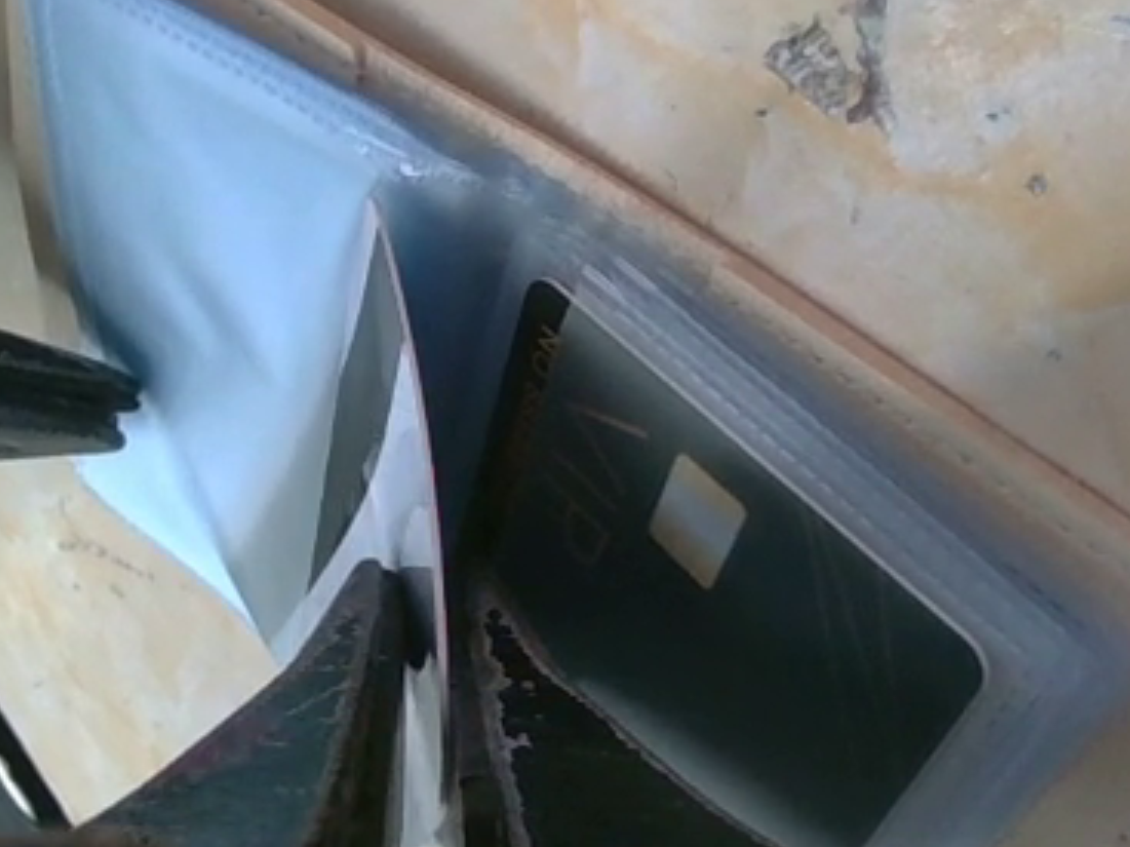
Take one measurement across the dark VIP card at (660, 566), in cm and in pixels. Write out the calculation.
Physical size ≈ 5.1 cm
Opposite edges: (497, 426), (910, 781)
Size in the image = √((910 − 497)² + (781 − 426)²) = 545 px
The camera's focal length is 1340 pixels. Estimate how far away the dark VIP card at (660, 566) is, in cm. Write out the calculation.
Depth = focal length × physical size ÷ size in the image = 1340 × 5.1 ÷ 545 = 12.5 cm
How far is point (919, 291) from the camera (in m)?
0.110
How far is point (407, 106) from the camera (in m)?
0.134
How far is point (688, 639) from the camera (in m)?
0.126
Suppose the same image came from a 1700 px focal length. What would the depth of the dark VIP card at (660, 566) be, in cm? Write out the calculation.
Depth = focal length × physical size ÷ size in the image = 1700 × 5.1 ÷ 545 = 15.9 cm
